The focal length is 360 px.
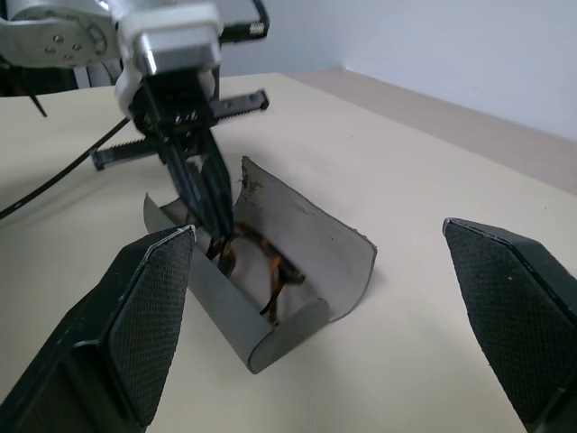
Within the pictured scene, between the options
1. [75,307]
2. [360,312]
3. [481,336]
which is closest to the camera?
[75,307]

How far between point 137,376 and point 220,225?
0.515 feet

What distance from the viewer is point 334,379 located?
199 millimetres

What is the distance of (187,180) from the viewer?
0.712 feet

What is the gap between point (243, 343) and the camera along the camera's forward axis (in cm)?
19.0

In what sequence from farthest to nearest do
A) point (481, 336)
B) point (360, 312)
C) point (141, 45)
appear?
point (360, 312) → point (141, 45) → point (481, 336)

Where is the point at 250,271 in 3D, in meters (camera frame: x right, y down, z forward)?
(-0.024, 0.041, 0.269)

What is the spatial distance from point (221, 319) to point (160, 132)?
0.385 ft

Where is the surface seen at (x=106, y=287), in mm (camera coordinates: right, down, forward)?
(-33, 13, 66)

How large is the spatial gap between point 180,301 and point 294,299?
16.8 cm

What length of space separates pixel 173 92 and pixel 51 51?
0.343ft

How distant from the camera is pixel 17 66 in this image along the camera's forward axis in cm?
24.4

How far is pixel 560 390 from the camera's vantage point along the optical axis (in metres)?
0.060

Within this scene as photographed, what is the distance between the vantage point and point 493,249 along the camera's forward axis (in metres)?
0.078

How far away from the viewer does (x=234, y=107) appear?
0.795 feet

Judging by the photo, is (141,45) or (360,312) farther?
(360,312)

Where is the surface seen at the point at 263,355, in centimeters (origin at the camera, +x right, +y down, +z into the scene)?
(-1.0, 7.7, 19.5)

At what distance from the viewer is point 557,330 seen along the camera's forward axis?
0.199ft

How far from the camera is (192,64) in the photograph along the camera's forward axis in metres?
0.189

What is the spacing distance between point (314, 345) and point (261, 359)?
41 mm

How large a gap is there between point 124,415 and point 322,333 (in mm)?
176

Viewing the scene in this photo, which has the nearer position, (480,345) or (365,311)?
(480,345)
